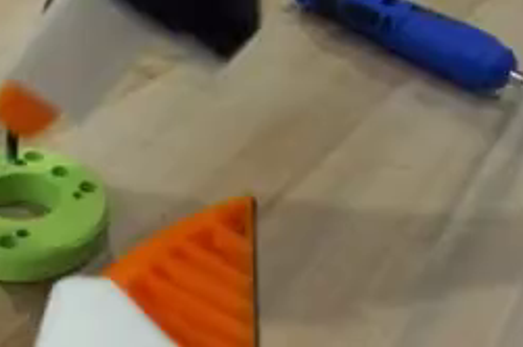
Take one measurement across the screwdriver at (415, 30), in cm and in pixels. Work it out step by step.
Real size: about 4.4 cm
Edge pixels: (403, 57), (426, 8)
Apparent size = sqrt((426 - 403)^2 + (57 - 8)^2) = 54 px
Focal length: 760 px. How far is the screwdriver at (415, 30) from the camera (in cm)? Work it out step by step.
Distance = focal length * real size / apparent size = 760 * 4.4 / 54 = 61.9 cm
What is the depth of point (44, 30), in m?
0.25
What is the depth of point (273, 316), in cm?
38.6
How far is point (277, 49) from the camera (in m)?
0.62
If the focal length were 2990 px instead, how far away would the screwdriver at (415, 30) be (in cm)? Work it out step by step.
Distance = focal length * real size / apparent size = 2990 * 4.4 / 54 = 243.6 cm
